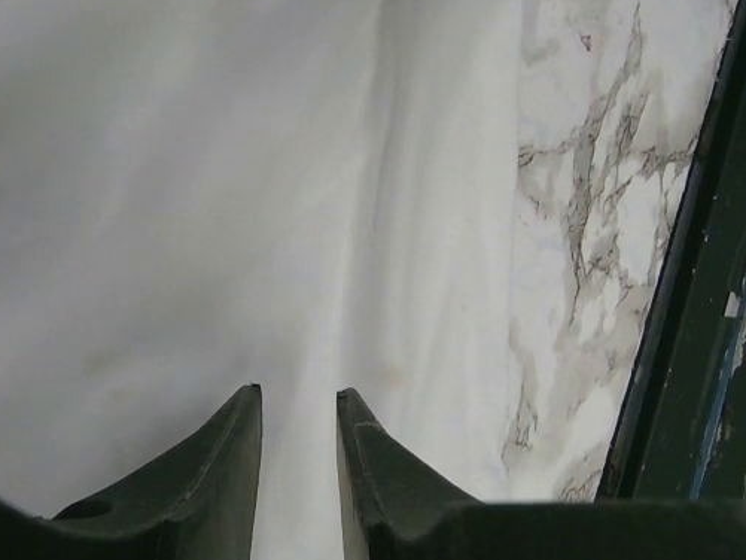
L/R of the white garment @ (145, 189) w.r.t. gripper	left
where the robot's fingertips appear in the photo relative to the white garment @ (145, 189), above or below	below
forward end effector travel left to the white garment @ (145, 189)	5.0cm
